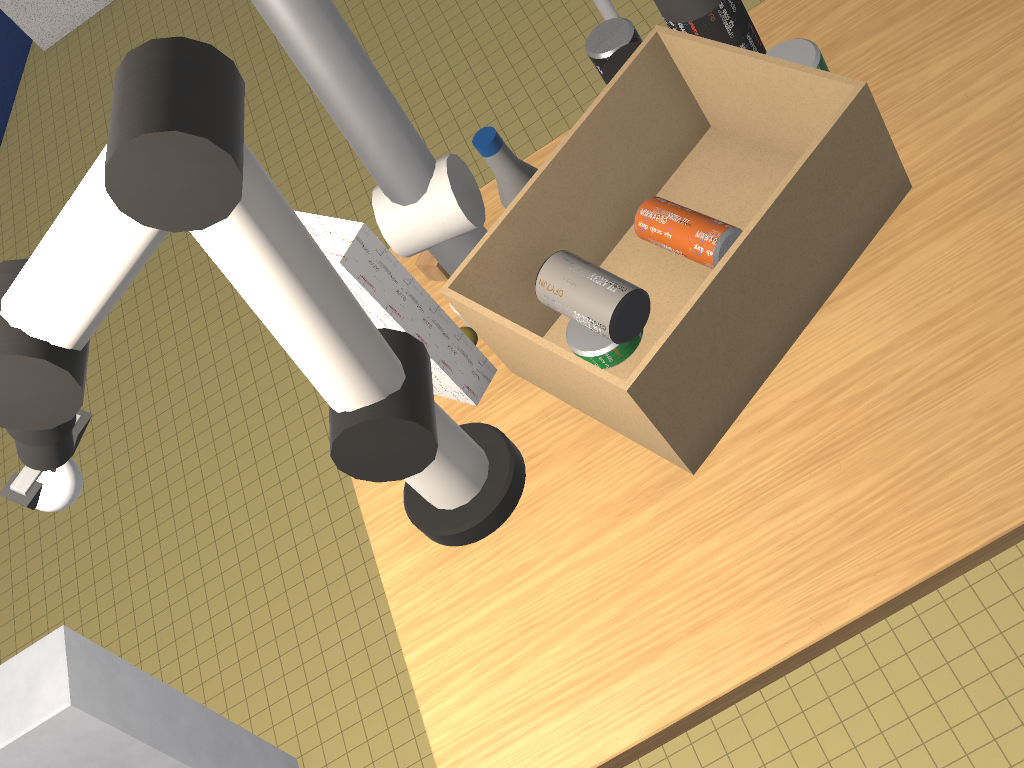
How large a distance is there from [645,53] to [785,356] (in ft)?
1.287

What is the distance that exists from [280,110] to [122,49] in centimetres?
90.8

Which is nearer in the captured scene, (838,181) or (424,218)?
(838,181)

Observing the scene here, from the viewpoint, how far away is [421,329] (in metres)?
1.585

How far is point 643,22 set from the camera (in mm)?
3272

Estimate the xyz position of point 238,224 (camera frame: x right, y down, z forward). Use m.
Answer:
(-0.233, -0.136, 1.209)

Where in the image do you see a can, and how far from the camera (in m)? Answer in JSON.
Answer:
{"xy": [592, 297], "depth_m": 1.540}

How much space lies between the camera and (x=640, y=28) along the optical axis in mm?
3266

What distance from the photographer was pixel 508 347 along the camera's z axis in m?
1.569

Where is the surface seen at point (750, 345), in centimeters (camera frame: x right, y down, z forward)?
(24.5, -4.0, 146.0)

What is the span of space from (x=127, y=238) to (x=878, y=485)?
733 mm

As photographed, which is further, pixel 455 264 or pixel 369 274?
pixel 455 264

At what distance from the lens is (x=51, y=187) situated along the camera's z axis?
13.710 ft

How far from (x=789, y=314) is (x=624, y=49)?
0.420m

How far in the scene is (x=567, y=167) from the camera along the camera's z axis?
5.279 ft

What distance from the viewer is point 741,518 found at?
4.674 ft

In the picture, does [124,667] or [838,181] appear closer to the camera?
[838,181]

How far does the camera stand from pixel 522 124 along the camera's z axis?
328.6 cm
